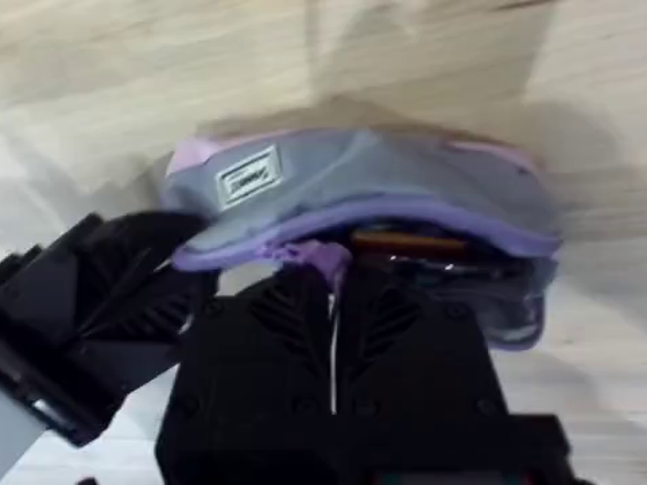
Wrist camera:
[INFO] deeper object, the point at (x=167, y=364) vs the point at (x=49, y=154): The point at (x=49, y=154).
[INFO] farther from viewpoint the bag near (x=367, y=175) vs the point at (x=390, y=65): The point at (x=390, y=65).
[INFO] the point at (x=49, y=379) z distance from camera: 0.247 m.
[INFO] distance from the point at (x=49, y=154) to the bag near (x=367, y=175): 0.255 m.
[INFO] camera depth of the point at (x=538, y=368): 0.342 m.
[INFO] farther from viewpoint the point at (x=34, y=191) vs the point at (x=306, y=181): The point at (x=34, y=191).
[INFO] the point at (x=167, y=364) → the point at (x=49, y=379) length: 0.056 m.
